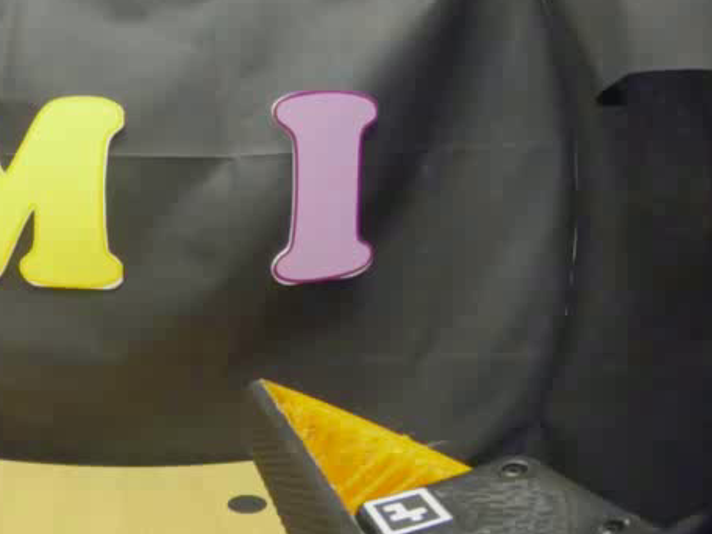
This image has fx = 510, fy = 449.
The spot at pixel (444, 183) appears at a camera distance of 783 mm.
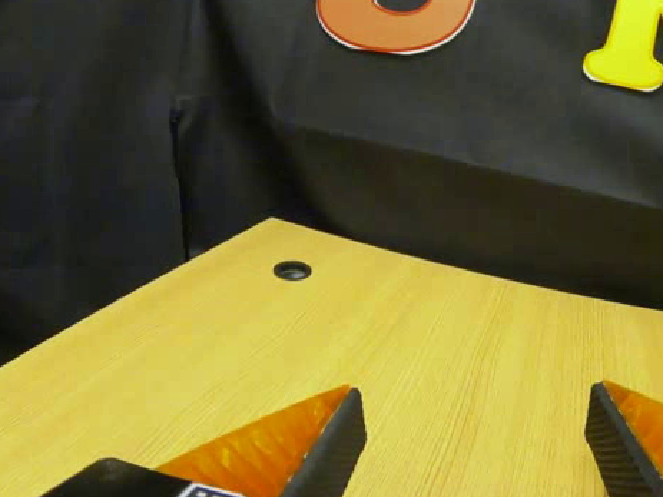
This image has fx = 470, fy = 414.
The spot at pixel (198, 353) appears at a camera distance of 454 mm.
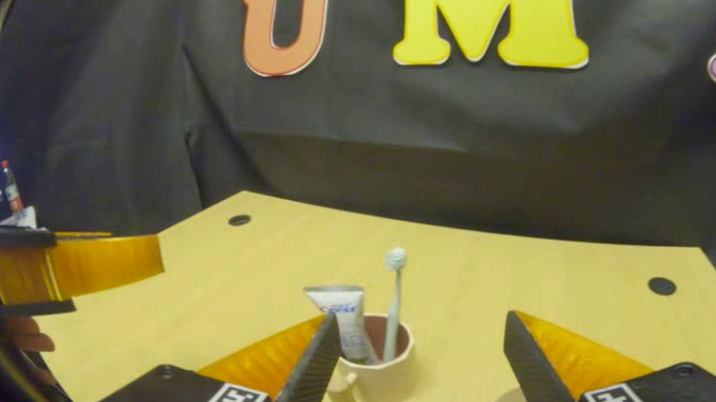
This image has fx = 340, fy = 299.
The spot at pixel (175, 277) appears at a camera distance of 479 mm.
